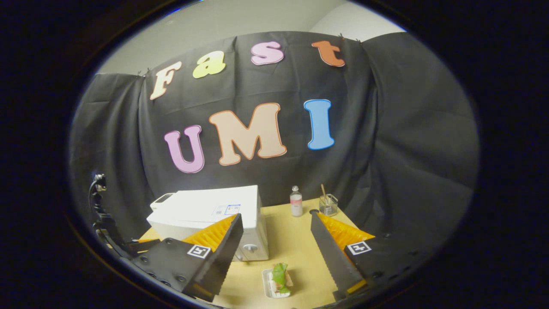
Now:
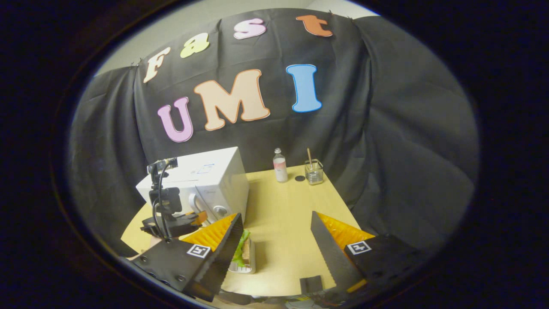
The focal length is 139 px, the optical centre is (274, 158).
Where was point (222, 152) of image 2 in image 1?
[242, 191]
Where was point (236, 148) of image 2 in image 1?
[256, 187]
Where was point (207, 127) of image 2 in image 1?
[222, 161]
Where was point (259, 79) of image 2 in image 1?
[278, 114]
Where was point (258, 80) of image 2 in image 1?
[277, 116]
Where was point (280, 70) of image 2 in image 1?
[298, 105]
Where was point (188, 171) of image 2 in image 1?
[213, 211]
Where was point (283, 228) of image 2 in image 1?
[308, 260]
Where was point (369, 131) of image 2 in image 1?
[375, 162]
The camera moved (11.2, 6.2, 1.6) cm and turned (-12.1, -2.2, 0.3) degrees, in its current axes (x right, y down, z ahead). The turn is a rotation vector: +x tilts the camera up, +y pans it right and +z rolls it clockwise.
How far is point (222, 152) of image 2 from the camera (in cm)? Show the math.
Same point in image 1: (242, 191)
Lens distortion: too large to triangulate
Depth ≈ 54.8 cm
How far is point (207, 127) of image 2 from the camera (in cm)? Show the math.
Same point in image 1: (222, 161)
Lens distortion: too large to triangulate
Depth ≈ 68.2 cm
